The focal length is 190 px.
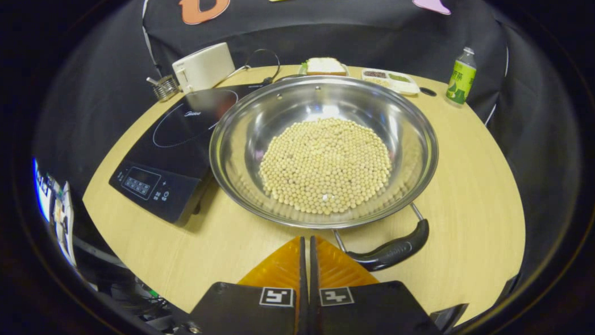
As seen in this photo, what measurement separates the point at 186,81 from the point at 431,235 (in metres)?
0.699

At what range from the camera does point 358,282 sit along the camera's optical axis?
0.247 feet

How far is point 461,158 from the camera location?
0.734ft

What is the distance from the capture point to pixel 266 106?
288 millimetres

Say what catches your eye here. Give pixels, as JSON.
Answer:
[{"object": "green bottle", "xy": [461, 82]}]

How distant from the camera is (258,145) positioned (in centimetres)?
27.4

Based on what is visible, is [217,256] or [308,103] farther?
[308,103]

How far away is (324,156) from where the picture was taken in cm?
25.0

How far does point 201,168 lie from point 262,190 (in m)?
0.088

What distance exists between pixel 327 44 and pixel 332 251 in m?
0.769

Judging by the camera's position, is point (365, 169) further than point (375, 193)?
Yes

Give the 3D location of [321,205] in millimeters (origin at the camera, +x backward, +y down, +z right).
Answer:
(-206, 49, 28)

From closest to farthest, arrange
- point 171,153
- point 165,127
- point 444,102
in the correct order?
1. point 171,153
2. point 165,127
3. point 444,102

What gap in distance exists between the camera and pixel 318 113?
0.987ft

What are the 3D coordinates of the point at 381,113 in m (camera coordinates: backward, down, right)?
(-0.259, -0.098, 0.132)

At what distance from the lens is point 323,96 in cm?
29.6

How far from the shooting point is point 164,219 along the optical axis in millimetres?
171

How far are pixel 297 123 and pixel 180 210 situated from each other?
9.09 inches
